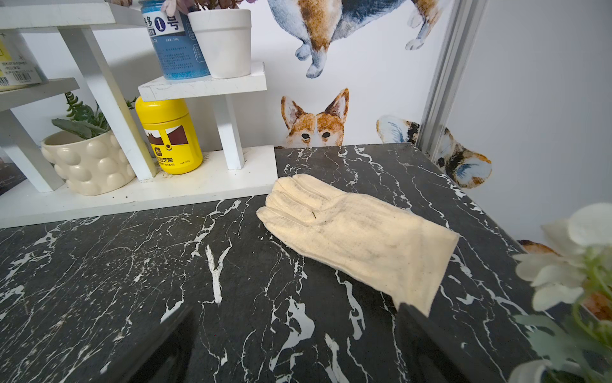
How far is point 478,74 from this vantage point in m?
0.391

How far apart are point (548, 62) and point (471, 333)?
358 millimetres

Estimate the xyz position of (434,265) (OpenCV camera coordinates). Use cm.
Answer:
(14.5, 7.0, 22.6)

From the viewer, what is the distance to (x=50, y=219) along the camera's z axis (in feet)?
1.070

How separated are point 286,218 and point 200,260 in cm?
11.2

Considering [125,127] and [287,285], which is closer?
[287,285]

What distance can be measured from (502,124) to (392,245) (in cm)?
30.7

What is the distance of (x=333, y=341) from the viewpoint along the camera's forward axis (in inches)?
7.06

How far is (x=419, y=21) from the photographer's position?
1.354ft

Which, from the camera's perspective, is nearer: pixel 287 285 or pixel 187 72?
pixel 287 285

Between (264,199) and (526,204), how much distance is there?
0.415 meters

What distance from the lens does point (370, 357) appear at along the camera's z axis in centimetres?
16.8

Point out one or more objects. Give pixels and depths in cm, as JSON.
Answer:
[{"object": "cream work glove", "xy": [358, 238], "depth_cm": 25.1}]

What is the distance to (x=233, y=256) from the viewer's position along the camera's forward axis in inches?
10.03

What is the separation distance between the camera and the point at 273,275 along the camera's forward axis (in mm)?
232

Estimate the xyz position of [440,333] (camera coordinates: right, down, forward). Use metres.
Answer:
(0.052, 0.047, 0.078)

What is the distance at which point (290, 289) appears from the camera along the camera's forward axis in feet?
0.714

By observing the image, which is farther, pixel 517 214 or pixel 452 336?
pixel 517 214
